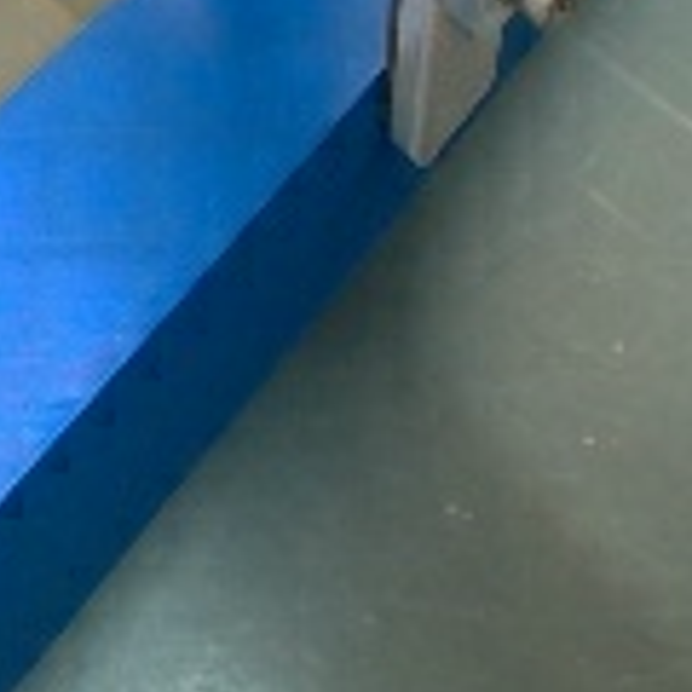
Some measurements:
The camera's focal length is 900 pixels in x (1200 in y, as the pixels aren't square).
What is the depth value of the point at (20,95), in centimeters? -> Roughly 12.3 centimeters.
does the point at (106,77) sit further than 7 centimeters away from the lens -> yes
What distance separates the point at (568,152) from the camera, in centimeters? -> Close to 16.9 centimeters.
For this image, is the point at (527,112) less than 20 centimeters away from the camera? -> yes
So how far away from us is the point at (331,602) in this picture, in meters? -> Roughly 0.138 meters.
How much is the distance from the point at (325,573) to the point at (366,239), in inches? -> Close to 1.7 inches.
